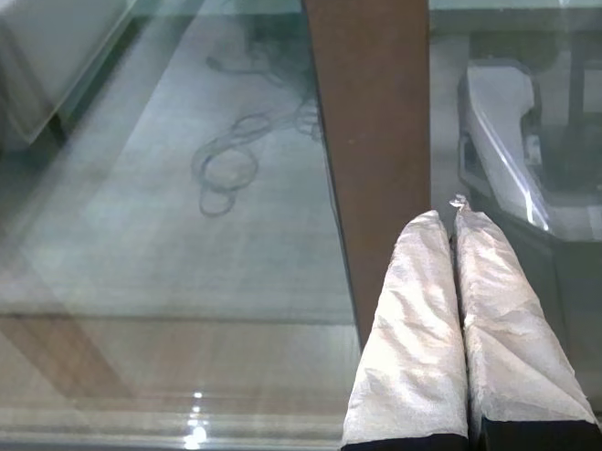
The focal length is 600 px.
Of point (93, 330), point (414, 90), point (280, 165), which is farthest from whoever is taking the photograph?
point (93, 330)

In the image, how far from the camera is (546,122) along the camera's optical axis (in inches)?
20.81

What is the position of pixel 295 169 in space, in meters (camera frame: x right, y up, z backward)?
(-0.006, 0.055, -0.615)

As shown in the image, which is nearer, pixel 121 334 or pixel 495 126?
pixel 495 126

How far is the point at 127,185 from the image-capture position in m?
0.671

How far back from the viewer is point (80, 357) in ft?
3.225

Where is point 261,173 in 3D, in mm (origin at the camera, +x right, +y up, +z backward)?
(-40, 51, -627)

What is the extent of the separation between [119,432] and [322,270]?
646 millimetres

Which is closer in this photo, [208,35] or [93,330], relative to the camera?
[208,35]

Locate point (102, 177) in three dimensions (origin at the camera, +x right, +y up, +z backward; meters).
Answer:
(-0.205, 0.048, -0.665)

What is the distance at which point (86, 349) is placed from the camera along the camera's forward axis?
0.960m

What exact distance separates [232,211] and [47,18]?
0.818ft

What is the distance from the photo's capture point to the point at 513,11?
1.477ft

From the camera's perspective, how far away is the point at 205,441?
45.36 inches

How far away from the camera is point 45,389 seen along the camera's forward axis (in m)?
1.085

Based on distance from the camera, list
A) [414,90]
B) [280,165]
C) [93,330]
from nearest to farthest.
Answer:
1. [414,90]
2. [280,165]
3. [93,330]

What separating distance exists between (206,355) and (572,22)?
2.307ft

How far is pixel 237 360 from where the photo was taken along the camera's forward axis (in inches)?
37.09

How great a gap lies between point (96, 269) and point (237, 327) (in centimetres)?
19.9

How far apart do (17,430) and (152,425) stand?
236 mm

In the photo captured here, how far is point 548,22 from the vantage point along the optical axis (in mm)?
455

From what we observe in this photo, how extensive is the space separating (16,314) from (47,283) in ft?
0.295

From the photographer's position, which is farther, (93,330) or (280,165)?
(93,330)
